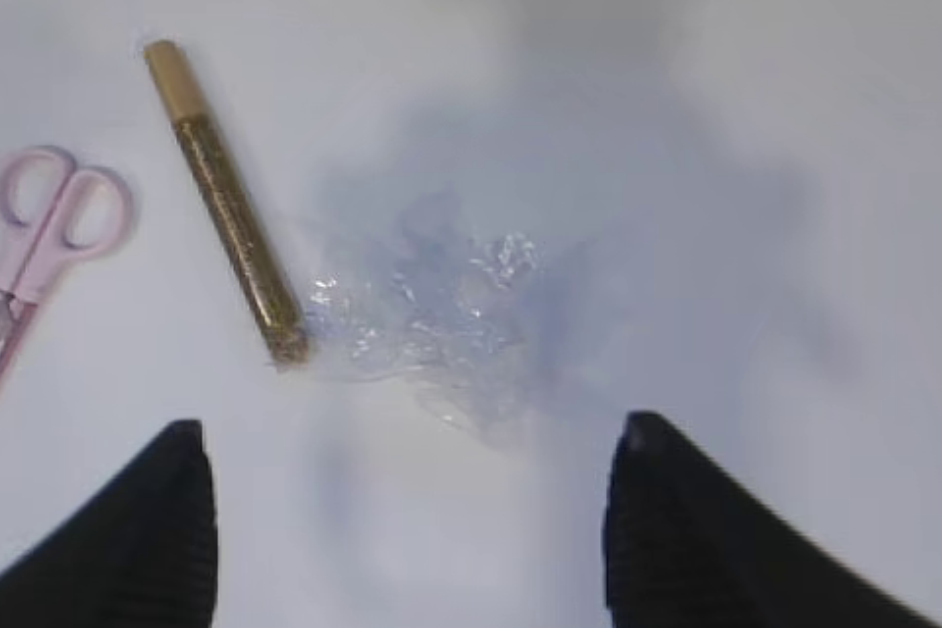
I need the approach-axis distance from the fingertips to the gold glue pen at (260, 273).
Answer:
20.4cm
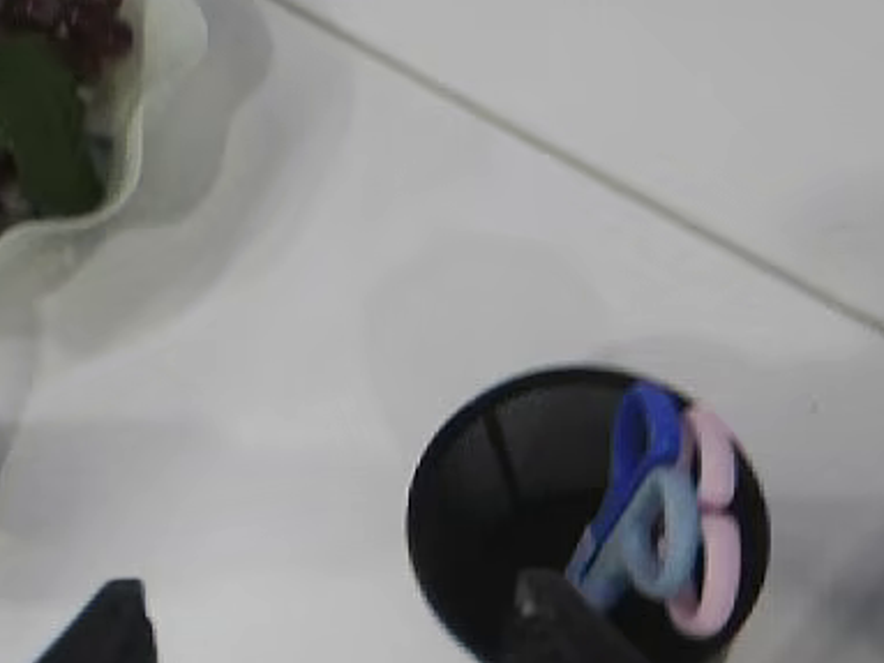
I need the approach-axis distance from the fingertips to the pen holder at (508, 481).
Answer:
19.0cm
